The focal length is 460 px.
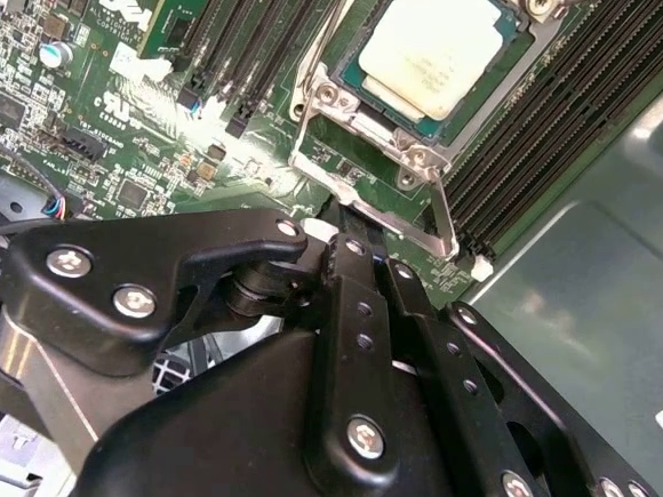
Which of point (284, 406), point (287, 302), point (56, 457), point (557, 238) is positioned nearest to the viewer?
point (284, 406)

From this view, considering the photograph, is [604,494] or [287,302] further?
[287,302]

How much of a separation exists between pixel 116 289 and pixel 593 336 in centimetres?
15.8

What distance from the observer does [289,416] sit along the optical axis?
6.8 cm

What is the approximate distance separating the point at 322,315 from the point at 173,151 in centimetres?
13.4

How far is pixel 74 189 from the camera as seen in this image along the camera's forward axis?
0.201 m

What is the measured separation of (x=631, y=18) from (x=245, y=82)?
0.148 metres

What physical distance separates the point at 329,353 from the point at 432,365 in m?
0.024

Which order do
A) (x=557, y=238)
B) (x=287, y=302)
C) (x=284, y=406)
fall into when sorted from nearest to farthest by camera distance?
(x=284, y=406) → (x=287, y=302) → (x=557, y=238)

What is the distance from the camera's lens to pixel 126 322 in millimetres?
64

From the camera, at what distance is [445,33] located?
6.51 inches

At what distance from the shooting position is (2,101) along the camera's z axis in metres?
0.181

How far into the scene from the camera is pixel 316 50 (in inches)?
6.80

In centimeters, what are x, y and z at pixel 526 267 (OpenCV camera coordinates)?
(8.8, 0.9, 20.8)

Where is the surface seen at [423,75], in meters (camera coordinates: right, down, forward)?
(0.035, -0.066, 0.172)

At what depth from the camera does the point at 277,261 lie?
111 mm

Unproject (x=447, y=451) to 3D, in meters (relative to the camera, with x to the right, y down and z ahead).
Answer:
(0.019, 0.033, 0.075)

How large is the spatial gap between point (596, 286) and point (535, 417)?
3.64 inches

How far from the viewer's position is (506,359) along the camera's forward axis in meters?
0.110

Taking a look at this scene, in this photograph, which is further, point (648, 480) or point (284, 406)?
point (648, 480)

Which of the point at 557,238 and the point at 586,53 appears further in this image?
the point at 557,238

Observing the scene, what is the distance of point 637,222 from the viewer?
16.9 cm

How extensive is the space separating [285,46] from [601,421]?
0.169m
